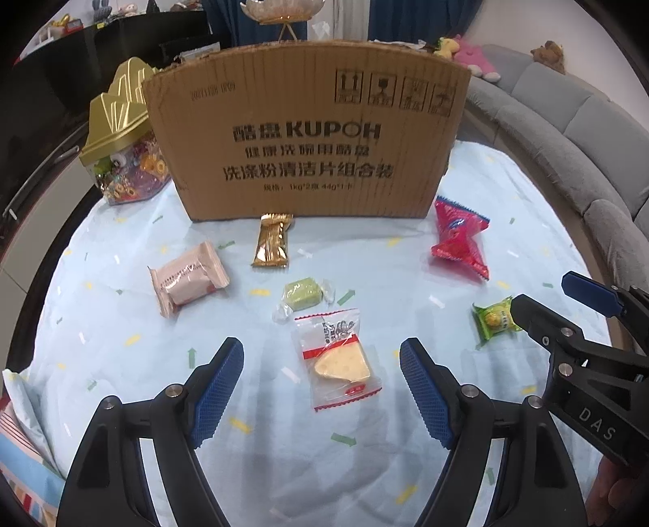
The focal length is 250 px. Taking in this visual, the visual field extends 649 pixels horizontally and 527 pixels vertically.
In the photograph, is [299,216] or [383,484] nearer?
[383,484]

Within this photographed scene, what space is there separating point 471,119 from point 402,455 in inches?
66.82

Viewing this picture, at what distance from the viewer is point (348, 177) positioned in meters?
0.186

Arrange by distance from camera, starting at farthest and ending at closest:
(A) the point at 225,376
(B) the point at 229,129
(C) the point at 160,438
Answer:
(B) the point at 229,129
(A) the point at 225,376
(C) the point at 160,438

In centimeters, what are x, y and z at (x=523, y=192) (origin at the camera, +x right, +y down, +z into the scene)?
(30.3, -12.5, 26.9)

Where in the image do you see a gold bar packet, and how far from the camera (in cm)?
(272,240), 20.0 cm

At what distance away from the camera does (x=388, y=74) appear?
0.374 feet

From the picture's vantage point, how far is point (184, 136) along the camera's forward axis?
0.145 m

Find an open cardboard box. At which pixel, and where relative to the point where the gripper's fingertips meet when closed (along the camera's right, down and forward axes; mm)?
[308, 134], offset (-9, -133, 23)

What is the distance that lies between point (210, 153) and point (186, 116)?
0.122ft

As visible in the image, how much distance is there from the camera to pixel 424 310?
173 mm

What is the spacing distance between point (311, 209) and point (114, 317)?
20.8 cm

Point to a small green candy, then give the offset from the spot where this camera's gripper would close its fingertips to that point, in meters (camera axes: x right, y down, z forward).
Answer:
[302,292], offset (-0.013, -0.023, 0.044)

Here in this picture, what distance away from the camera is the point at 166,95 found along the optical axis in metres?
0.113

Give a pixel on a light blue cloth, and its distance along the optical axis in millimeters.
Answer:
(122,324), 162 millimeters

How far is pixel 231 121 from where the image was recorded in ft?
0.463

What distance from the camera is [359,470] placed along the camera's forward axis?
11.3 centimetres

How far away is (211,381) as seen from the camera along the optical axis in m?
0.079

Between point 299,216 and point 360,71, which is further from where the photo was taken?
point 299,216

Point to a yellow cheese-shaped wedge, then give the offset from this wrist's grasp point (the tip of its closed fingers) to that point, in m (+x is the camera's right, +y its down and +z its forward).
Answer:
[338, 356], offset (0.011, 0.015, 0.016)

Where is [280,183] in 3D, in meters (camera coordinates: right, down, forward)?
(-0.033, -0.075, 0.190)

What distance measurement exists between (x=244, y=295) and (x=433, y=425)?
15.1cm

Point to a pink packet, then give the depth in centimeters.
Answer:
(188, 275), 16.3 centimeters
